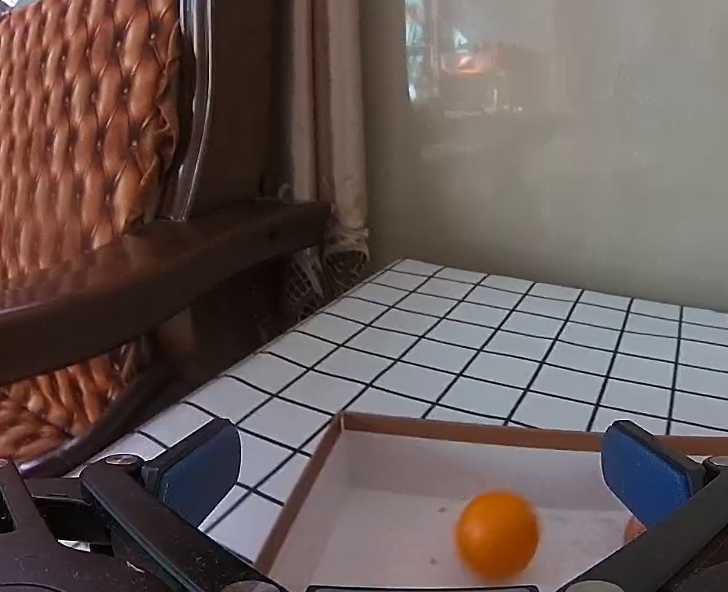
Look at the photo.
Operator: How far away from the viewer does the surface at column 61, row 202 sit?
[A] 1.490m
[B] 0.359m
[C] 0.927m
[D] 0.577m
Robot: D
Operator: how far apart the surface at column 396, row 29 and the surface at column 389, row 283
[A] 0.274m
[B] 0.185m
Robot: A
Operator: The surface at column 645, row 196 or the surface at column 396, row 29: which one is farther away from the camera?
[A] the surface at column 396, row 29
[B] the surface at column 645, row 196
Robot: A
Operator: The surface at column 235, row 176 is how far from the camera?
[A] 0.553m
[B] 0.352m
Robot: A
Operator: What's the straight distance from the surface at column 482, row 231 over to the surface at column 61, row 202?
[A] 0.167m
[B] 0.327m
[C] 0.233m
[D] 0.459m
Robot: D
